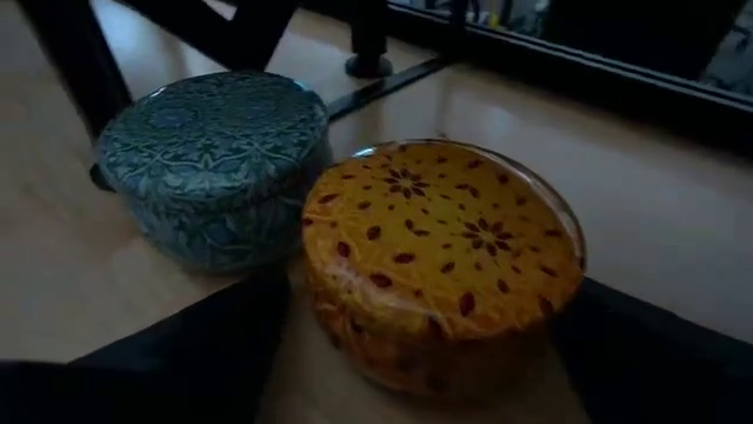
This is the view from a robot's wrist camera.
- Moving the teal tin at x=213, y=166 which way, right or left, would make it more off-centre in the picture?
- Left.
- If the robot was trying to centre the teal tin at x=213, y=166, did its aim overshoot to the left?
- No.
